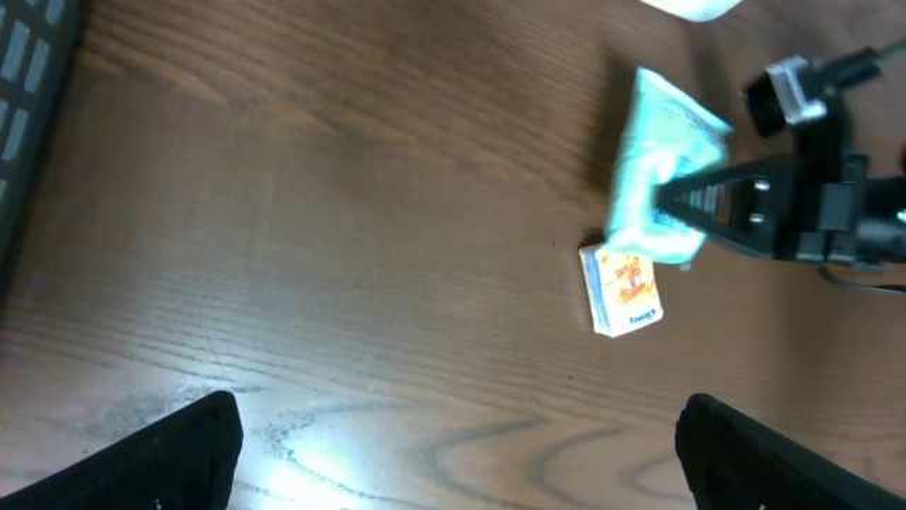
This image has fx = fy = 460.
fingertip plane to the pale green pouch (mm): 248
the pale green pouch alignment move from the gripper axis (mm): right: 149, up: 9
